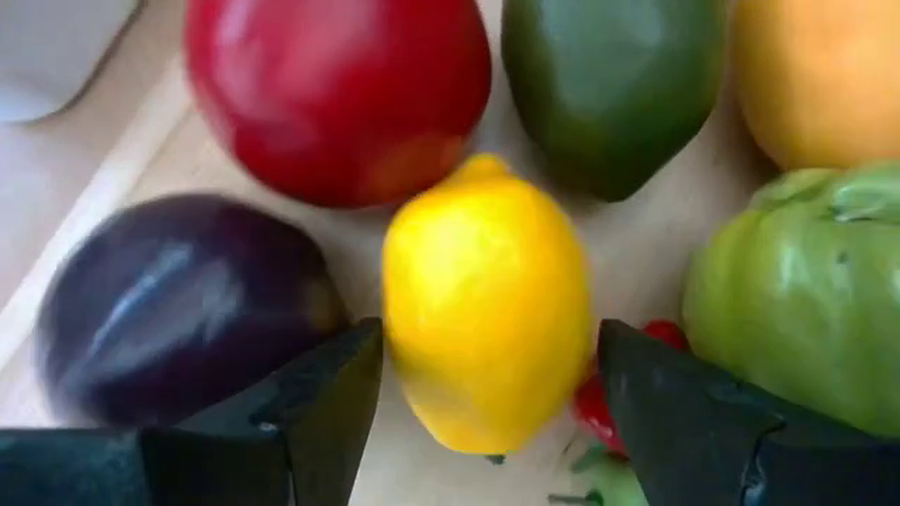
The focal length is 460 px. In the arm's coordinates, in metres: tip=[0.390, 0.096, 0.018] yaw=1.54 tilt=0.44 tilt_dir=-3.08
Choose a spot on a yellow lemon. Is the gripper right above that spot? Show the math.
Yellow lemon: pixel (484, 323)
Spot straight below the gripper: (496, 336)
Gap right in the image ≈ -0.003 m
Gap up in the image ≈ 0.004 m
Image right, in the arm's axes = (cos(yaw), sin(yaw)) = (cos(1.54), sin(1.54)) = (0.031, 1.000)
Image up, in the arm's axes = (-sin(yaw), cos(yaw)) = (-1.000, 0.031)
Move = gap right × image right + gap up × image up = -0.003 × (0.031, 1.000) + 0.004 × (-1.000, 0.031) = (-0.004, -0.003) m
Goal = tip + move = (0.390, 0.096) + (-0.004, -0.003) = (0.386, 0.093) m
Distance to move = √((-0.004)² + (-0.003)²) = 0.005 m
Lined up (within 0.02 m)? 0.005 < 0.02, so yes
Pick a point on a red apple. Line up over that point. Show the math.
Red apple: pixel (338, 92)
Spot straight below the gripper: (496, 336)
Gap right in the image ≈ -0.032 m
Gap up in the image ≈ 0.049 m
Image right, in the arm's axes = (cos(yaw), sin(yaw)) = (cos(1.54), sin(1.54)) = (0.031, 1.000)
Image up, in the arm's axes = (-sin(yaw), cos(yaw)) = (-1.000, 0.031)
Move = gap right × image right + gap up × image up = -0.032 × (0.031, 1.000) + 0.049 × (-1.000, 0.031) = (-0.050, -0.030) m
Goal = tip + move = (0.390, 0.096) + (-0.050, -0.030) = (0.340, 0.066) m
Distance to move = √((-0.050)² + (-0.030)²) = 0.058 m
Lined up to begin with (within 0.02 m)? 0.058 ≥ 0.02, so no
